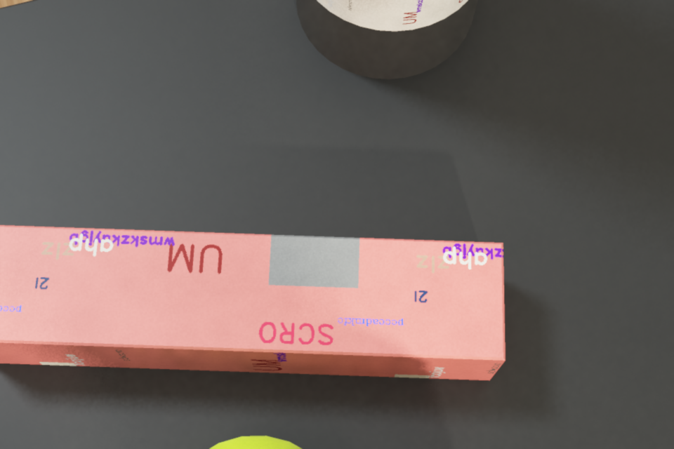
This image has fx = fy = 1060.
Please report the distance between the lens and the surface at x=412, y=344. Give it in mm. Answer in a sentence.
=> That's 364 mm.
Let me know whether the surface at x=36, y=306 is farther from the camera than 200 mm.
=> Yes.
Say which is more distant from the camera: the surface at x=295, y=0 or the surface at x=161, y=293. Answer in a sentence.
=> The surface at x=295, y=0 is deeper.
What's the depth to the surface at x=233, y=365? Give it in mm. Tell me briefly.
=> Roughly 388 mm from the viewpoint.
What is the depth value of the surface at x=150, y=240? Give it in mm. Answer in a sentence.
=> The depth is 375 mm.
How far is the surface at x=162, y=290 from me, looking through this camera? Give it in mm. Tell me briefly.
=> Maybe 369 mm.
